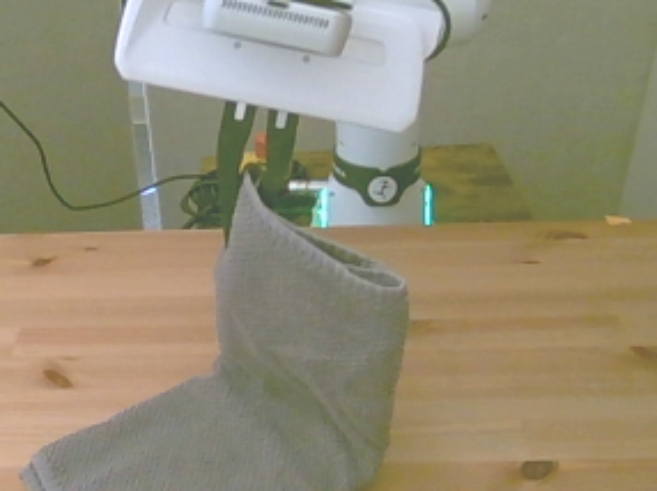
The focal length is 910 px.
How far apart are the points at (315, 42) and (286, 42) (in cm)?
1.9
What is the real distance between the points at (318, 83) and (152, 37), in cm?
10.9
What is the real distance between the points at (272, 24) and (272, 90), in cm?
4.1
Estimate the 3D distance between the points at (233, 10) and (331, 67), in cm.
7.2
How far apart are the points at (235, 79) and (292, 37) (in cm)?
4.4
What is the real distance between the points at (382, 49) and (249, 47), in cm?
8.4
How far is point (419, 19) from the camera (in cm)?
57.7
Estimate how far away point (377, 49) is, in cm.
57.3
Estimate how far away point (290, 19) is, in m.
0.57
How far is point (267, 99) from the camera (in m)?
0.58
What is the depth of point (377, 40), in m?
0.57
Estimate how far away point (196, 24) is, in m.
0.57
